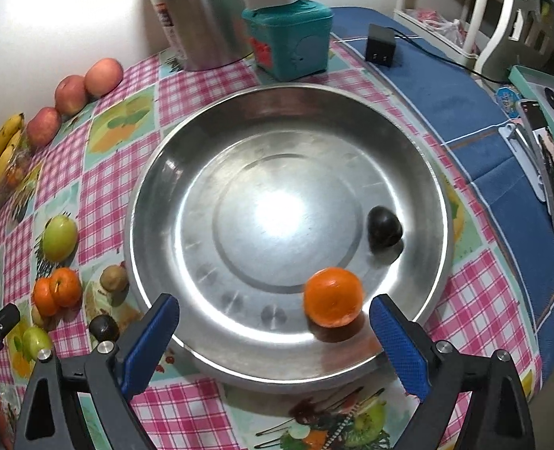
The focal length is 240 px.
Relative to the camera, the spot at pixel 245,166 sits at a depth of 204 mm.
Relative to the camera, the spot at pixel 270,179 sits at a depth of 197 mm.
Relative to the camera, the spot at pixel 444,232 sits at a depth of 133 mm.
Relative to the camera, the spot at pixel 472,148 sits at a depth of 192 mm.
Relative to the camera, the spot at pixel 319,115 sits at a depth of 202 mm.
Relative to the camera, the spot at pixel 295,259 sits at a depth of 171 mm.
